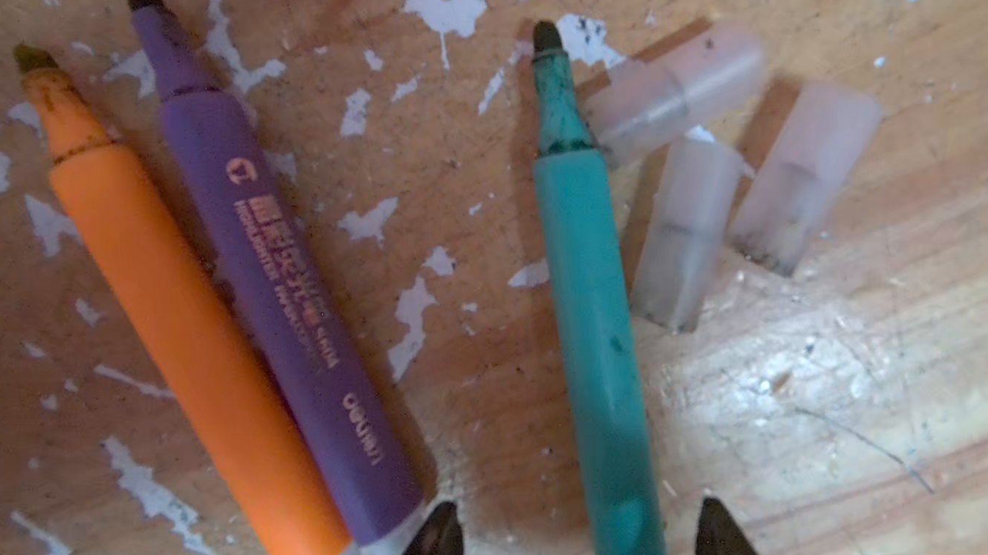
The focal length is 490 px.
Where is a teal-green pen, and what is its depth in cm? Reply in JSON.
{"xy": [573, 184], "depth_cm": 9.7}
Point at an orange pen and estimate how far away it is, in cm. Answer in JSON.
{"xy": [196, 343], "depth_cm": 10.2}
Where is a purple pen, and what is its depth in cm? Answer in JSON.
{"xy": [269, 267], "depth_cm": 10.1}
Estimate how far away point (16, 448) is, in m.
0.118
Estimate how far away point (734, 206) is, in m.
0.110
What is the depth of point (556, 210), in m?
0.098
